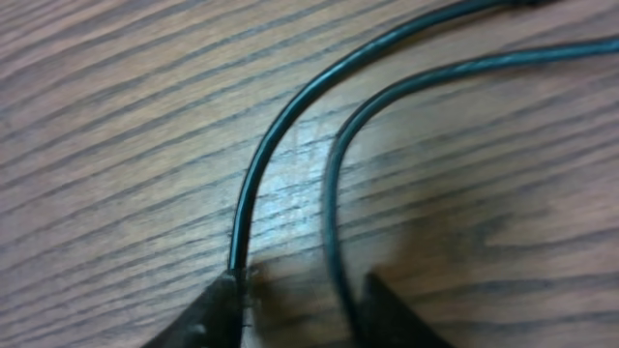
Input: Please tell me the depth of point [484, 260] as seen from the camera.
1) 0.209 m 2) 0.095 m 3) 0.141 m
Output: 2
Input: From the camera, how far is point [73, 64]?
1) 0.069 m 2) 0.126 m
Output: 2
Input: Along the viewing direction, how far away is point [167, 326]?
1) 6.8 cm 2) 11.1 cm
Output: 2
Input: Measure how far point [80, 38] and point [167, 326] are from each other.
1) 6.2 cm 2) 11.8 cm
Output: 2
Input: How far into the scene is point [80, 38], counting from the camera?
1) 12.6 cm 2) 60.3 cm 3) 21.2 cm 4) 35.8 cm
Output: 1
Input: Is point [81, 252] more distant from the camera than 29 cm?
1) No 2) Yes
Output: 1
